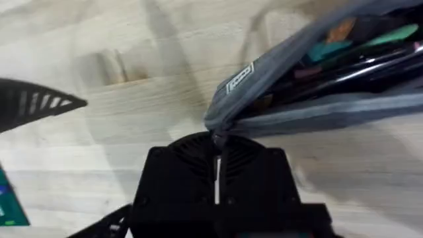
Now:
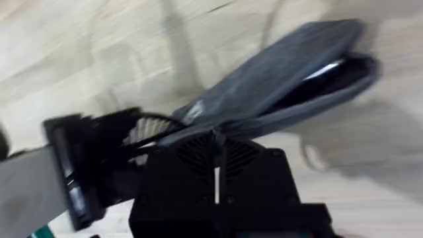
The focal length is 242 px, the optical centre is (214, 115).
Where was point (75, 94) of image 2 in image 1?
[73, 49]
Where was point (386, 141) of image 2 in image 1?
out of view
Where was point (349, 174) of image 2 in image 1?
[394, 184]
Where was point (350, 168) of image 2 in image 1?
[397, 178]
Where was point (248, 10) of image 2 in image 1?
out of view
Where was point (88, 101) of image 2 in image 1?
[89, 59]
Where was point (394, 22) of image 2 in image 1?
out of view
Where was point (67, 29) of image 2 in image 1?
out of view
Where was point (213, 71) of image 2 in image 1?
[255, 42]
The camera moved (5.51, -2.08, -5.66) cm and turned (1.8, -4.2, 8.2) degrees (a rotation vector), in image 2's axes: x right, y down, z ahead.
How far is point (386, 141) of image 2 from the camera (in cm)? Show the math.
In image 1: out of view, so can't triangulate
Estimated depth ≈ 27.6 cm
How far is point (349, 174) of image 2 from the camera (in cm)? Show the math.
In image 1: (394, 184)
Lens distortion: small
Without the rotation = (394, 184) rotated by (-1.8, 4.2, -8.2) degrees = (434, 167)
Parallax in x = 434 - 349 = 85 px
Pixels from centre = 434 - 214 = 220 px
Depth = (focal length * move right - pixels from centre * move ahead) / parallax = (242 * 5.51 - 220 * (-5.66)) / 85 = (1333.42 - (-1245.2)) / 85 = 2578.62 / 85 = 30.3 cm
